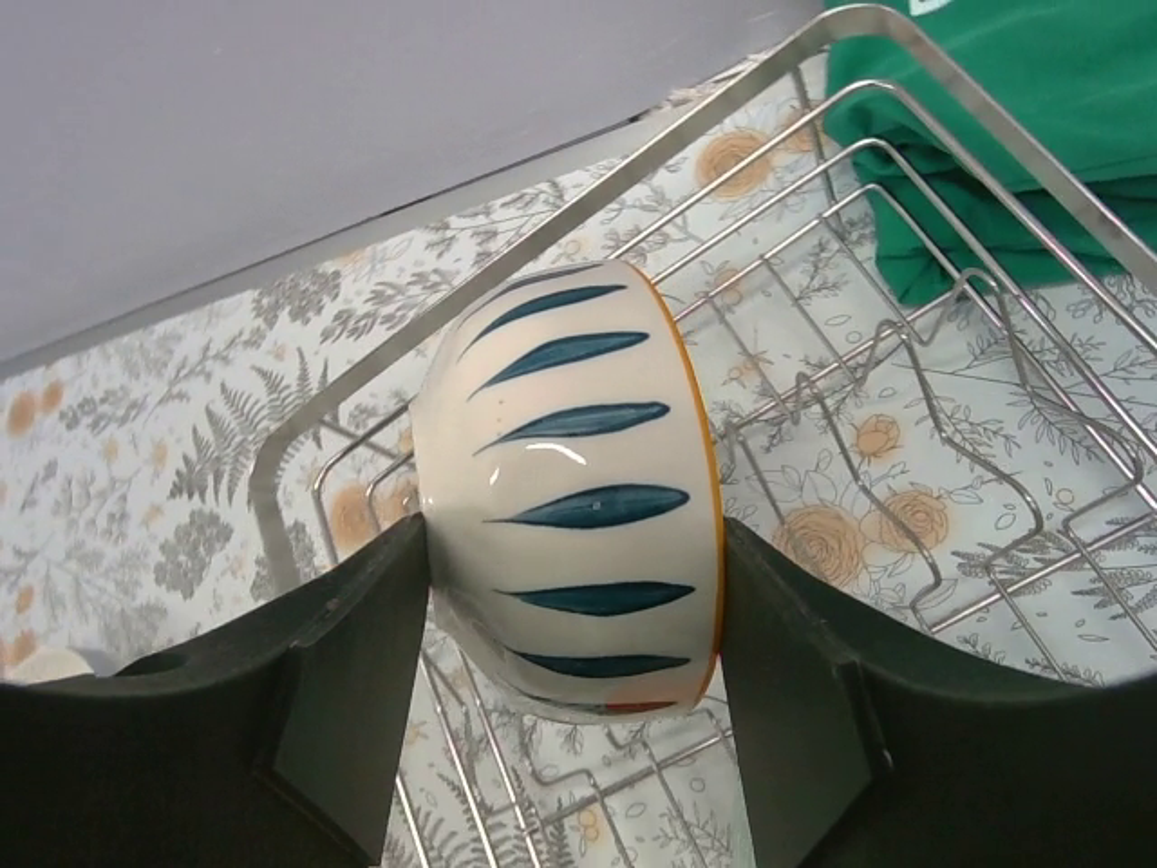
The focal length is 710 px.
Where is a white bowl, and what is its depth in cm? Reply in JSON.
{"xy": [568, 480], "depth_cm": 12.7}
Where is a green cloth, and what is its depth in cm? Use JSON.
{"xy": [1067, 64], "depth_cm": 24.8}
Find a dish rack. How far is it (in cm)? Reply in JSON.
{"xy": [808, 416], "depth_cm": 32.5}
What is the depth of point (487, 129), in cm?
42.7
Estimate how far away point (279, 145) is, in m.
0.426
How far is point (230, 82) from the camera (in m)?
0.378
